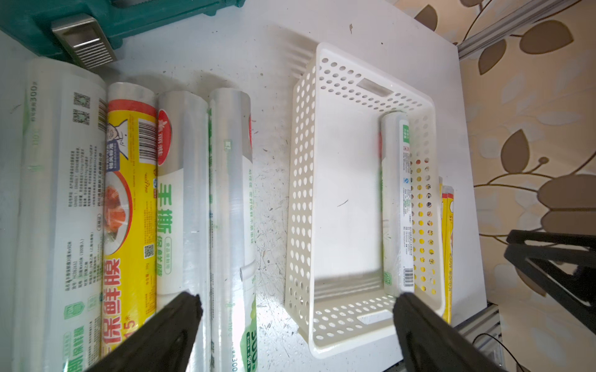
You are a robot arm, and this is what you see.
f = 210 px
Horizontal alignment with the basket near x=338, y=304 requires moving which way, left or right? right
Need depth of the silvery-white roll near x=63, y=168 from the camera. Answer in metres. 0.162 meters
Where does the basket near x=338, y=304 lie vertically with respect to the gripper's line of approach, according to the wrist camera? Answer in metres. down by 0.193 meters
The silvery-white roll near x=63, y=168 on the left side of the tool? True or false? true
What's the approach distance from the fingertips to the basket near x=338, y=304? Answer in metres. 0.133 meters
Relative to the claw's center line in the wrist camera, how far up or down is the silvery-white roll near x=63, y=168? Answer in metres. up by 0.026 meters
